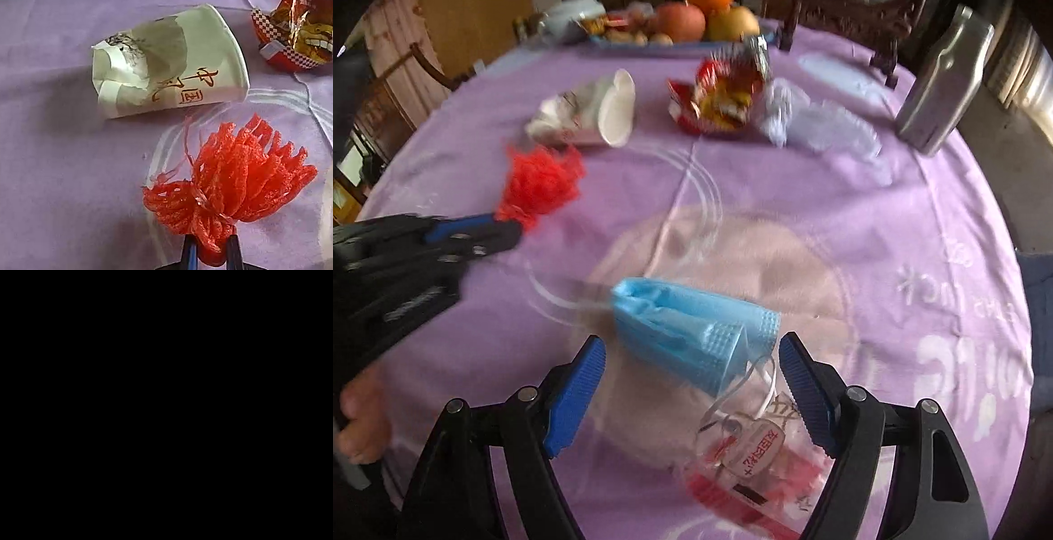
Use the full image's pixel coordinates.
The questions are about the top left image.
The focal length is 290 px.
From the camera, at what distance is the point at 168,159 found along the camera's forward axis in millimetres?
167

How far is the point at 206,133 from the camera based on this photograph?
0.582 feet

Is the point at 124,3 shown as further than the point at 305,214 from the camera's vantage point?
Yes

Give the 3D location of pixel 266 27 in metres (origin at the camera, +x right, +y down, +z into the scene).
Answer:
(0.069, -0.080, 0.194)

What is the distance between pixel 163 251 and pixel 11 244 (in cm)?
8.5

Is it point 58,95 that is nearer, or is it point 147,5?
point 58,95

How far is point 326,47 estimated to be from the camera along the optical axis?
0.660 ft

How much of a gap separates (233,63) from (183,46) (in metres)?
0.037

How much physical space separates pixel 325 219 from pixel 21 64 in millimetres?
256

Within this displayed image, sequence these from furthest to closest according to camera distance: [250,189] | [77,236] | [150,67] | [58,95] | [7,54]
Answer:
[7,54], [58,95], [150,67], [77,236], [250,189]

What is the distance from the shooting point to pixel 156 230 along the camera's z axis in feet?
0.466

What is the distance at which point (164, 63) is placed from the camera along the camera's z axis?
178mm

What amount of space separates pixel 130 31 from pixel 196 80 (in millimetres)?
70

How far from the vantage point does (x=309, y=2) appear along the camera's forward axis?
20.1 centimetres

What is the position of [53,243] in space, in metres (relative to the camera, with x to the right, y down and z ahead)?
(-0.061, 0.054, 0.138)

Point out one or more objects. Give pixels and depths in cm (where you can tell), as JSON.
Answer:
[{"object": "red snack bag", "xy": [306, 23], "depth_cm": 20.3}, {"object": "red foam net", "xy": [239, 175]}, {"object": "purple tablecloth", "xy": [20, 156], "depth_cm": 17.1}, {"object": "crushed paper cup", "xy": [163, 66], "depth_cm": 17.7}]

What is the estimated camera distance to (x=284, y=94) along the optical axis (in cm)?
19.9

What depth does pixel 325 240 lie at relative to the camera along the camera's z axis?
13.4cm
